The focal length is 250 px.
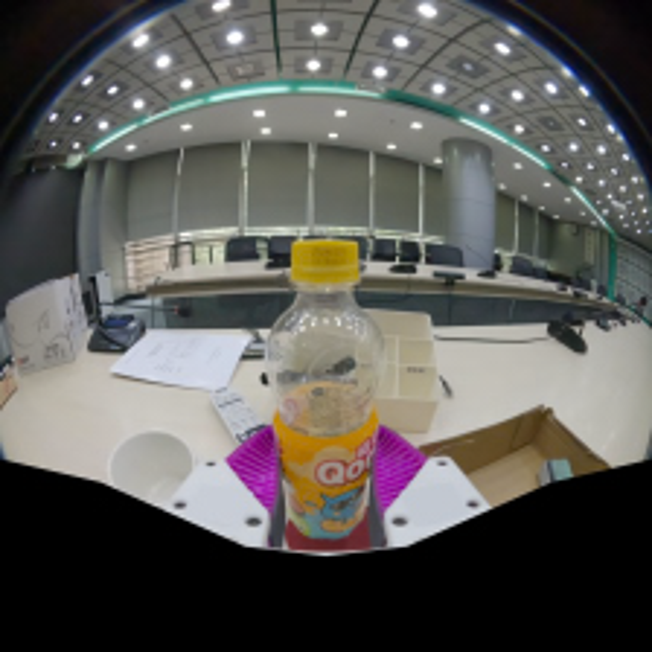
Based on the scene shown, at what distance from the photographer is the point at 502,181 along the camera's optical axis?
445.1 centimetres

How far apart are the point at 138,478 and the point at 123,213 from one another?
5.677 metres

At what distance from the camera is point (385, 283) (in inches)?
65.52

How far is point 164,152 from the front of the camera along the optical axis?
3408mm

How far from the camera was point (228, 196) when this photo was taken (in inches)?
168.18

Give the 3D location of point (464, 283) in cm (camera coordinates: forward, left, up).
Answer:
(169.7, -103.4, 31.1)

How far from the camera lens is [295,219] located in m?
4.843

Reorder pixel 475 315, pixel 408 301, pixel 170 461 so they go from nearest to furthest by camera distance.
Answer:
1. pixel 170 461
2. pixel 408 301
3. pixel 475 315

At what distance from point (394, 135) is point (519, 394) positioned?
481.8cm

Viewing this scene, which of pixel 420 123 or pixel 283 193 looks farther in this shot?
pixel 283 193

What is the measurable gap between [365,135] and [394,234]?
2.457 m

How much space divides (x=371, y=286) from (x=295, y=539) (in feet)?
5.262

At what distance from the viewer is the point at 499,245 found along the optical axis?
5983mm

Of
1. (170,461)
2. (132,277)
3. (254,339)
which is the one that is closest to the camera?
(170,461)

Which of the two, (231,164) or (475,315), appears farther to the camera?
(231,164)

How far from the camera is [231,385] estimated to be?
41.1 cm

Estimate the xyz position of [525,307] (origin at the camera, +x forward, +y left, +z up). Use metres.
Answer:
(2.074, -2.112, 0.192)

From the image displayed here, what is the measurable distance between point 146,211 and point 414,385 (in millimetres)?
5647

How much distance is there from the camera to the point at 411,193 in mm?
5220

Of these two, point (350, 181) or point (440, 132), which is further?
point (350, 181)

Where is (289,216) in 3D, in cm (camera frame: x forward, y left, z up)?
(478.5, 74.4, 218.6)

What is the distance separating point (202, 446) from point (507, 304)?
2.738 metres

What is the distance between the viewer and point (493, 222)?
3.366 meters
